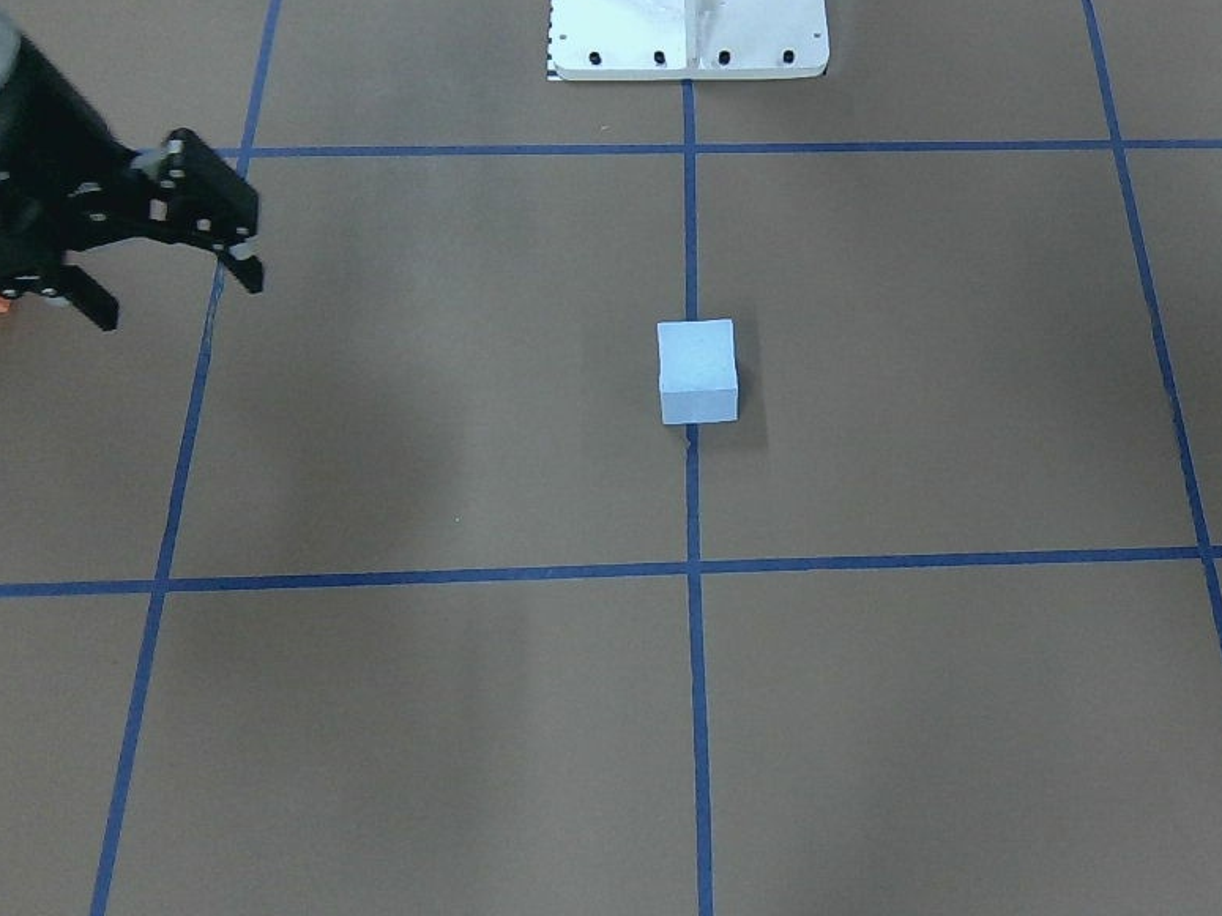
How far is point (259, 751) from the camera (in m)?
0.764
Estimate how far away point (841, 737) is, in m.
0.787
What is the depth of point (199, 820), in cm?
74.7
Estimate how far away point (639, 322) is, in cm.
92.1
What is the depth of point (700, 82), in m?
1.027
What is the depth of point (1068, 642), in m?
0.822
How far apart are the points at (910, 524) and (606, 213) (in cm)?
38.4
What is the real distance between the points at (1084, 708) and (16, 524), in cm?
81.2
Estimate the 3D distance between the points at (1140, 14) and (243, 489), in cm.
93.5
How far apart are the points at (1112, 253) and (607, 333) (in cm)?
45.2
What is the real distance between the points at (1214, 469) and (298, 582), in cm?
72.4
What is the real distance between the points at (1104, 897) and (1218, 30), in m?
0.823
